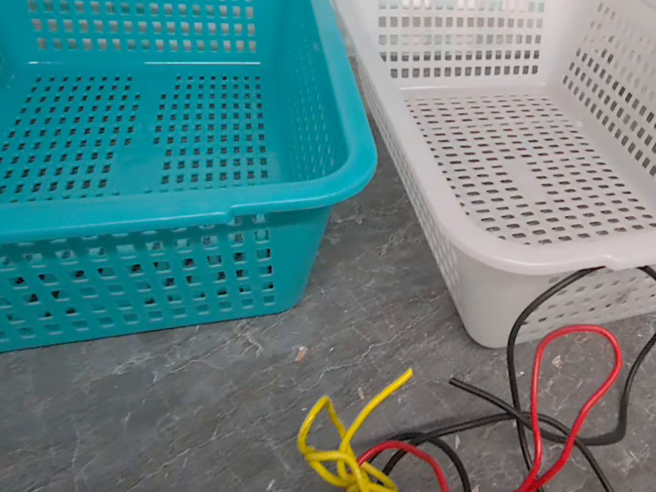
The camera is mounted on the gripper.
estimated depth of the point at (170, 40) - 0.51 m
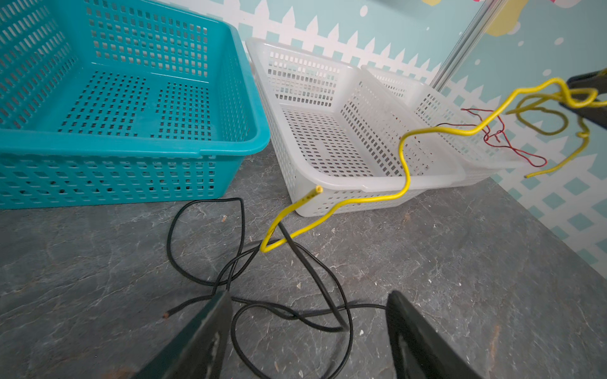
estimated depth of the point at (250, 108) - 0.23 m
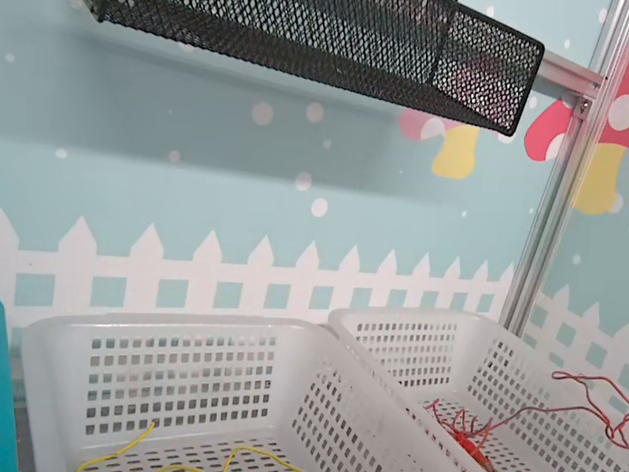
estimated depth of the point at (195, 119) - 0.60 m
